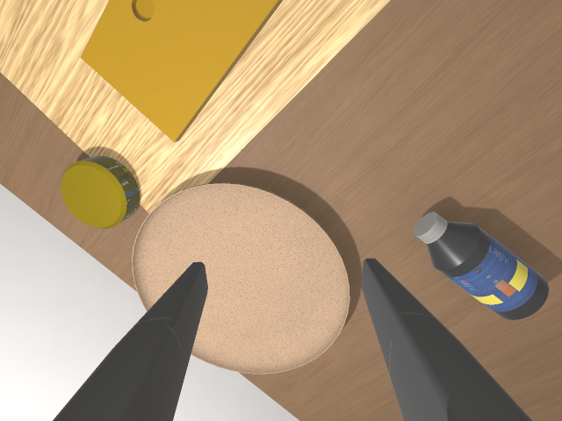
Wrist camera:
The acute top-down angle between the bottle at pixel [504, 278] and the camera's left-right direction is 35°.
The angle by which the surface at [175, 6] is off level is 0°.
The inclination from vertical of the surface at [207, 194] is 62°.
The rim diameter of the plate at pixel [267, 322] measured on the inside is 271 millimetres.
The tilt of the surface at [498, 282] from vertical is 85°.
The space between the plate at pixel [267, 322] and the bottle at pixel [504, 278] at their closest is 78 millimetres.
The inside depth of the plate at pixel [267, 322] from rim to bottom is 27 millimetres.
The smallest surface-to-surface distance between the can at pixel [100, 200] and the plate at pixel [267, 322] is 23 millimetres.
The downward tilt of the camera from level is 66°.
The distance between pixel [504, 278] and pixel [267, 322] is 279 millimetres.
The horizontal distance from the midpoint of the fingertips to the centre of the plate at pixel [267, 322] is 198 millimetres.
